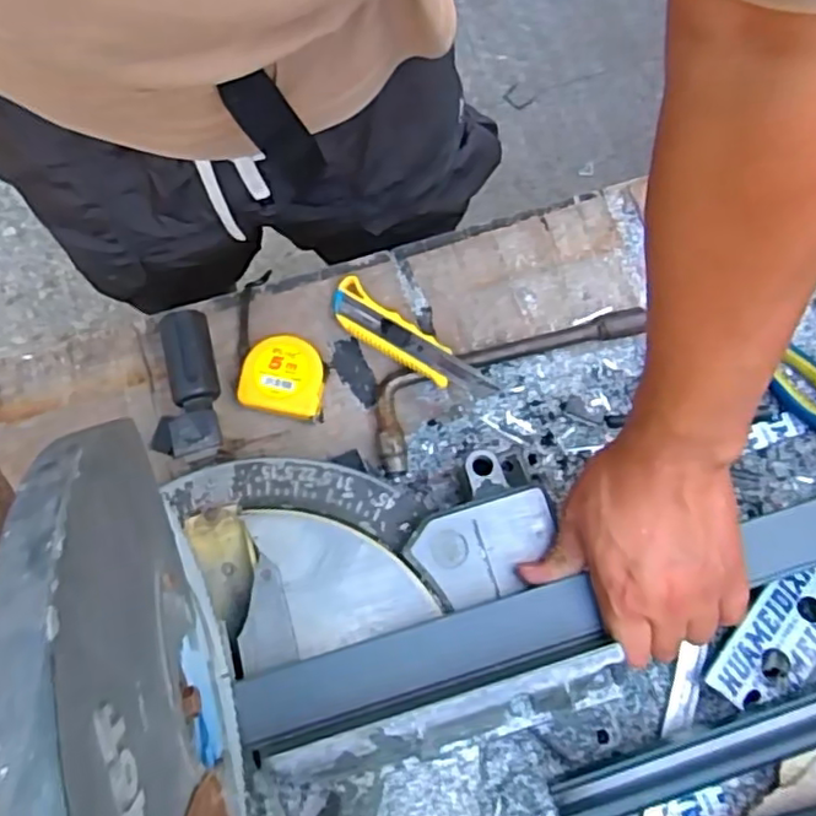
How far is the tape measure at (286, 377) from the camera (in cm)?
61.7
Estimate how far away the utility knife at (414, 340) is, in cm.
61.8
